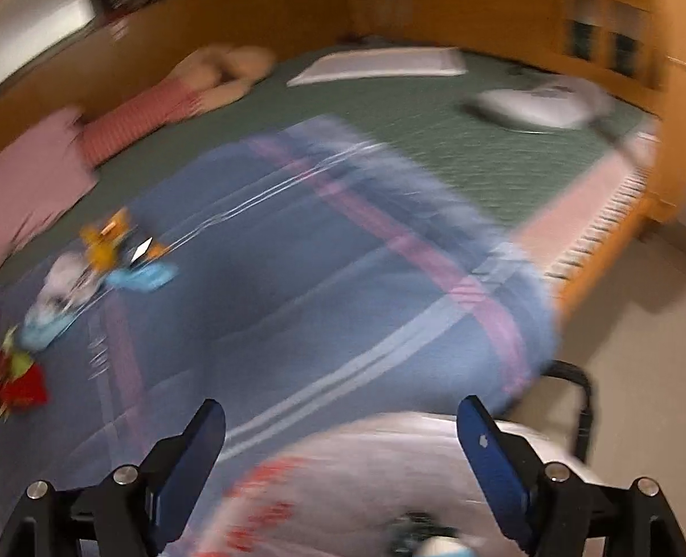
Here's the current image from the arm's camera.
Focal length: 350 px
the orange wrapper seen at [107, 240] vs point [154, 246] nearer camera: orange wrapper seen at [107, 240]
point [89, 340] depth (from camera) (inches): 14.2
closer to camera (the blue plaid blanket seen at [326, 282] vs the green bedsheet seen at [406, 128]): blue plaid blanket
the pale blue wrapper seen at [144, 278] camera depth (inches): 15.5
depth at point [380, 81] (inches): 33.3
